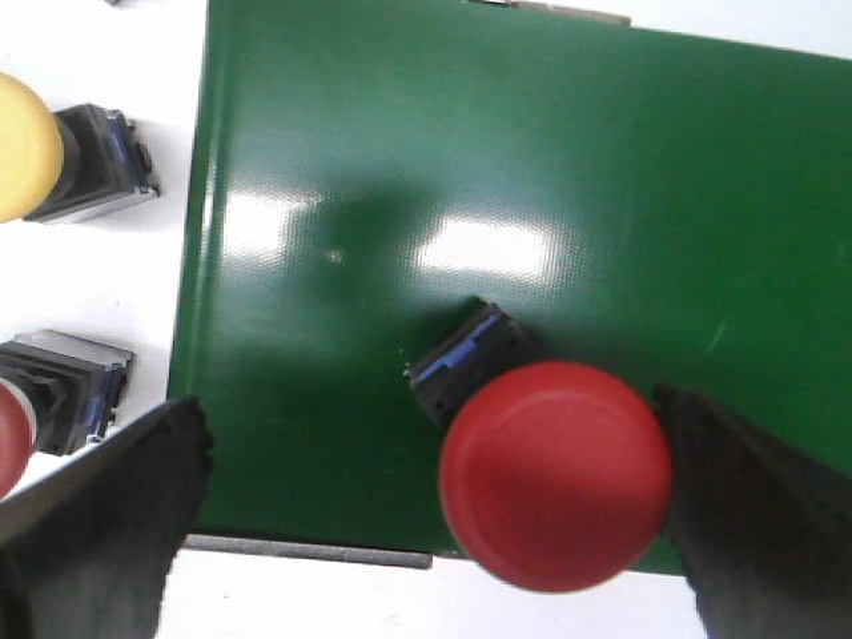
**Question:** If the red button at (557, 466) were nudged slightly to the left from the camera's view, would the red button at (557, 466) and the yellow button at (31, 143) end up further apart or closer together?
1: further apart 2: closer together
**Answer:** 2: closer together

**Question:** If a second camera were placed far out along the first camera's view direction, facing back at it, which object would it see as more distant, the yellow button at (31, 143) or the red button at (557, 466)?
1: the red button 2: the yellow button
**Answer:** 1: the red button

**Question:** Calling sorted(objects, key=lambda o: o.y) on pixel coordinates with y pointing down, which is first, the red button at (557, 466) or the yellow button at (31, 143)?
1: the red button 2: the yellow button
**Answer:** 2: the yellow button

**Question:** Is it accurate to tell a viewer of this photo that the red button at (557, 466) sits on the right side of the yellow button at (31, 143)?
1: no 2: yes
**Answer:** 2: yes

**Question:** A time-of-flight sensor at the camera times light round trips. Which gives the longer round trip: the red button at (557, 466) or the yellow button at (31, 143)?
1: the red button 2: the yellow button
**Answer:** 2: the yellow button

